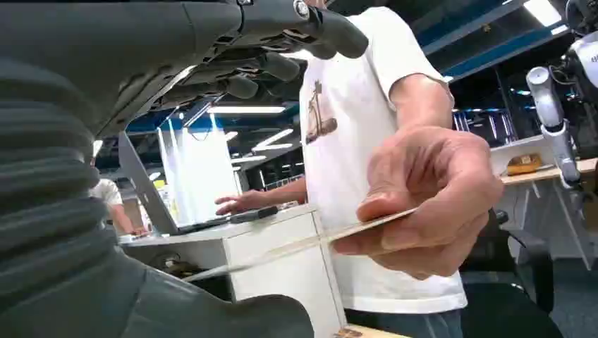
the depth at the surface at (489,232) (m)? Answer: 1.219 metres
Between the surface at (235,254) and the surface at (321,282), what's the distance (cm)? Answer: 18.6 centimetres
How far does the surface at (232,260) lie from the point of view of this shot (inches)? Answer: 19.0 inches
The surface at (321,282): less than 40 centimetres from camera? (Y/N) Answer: N
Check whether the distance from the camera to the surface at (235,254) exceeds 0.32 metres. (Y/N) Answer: Y
